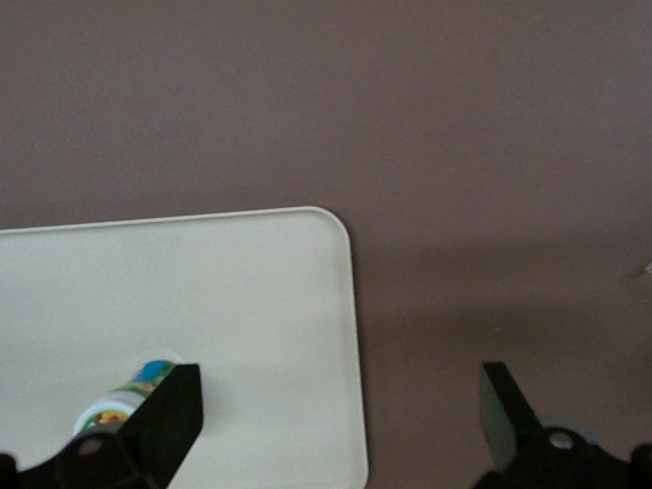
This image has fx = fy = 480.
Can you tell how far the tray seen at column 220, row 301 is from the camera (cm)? 41.1
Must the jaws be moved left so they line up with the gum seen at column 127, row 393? Yes.
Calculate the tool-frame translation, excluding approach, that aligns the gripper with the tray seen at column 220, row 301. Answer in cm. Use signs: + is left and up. [12.4, -6.4]
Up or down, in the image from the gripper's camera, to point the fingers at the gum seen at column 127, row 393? down
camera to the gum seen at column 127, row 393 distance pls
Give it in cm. 33.8
